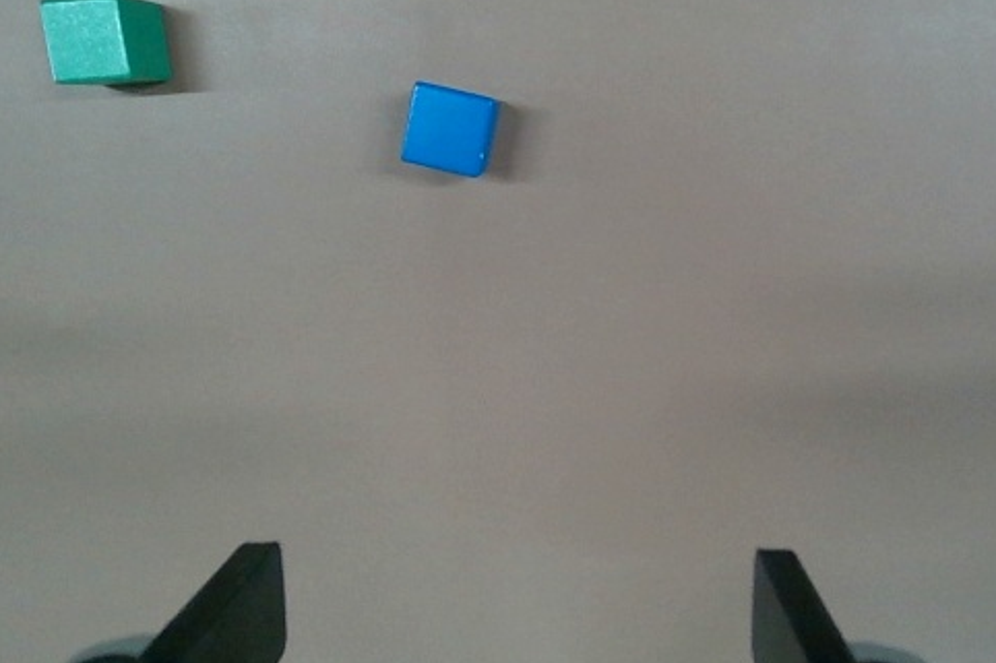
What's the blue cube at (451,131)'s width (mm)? It's about 56 millimeters across.
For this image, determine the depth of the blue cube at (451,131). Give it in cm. Approximately 49.1 centimeters.
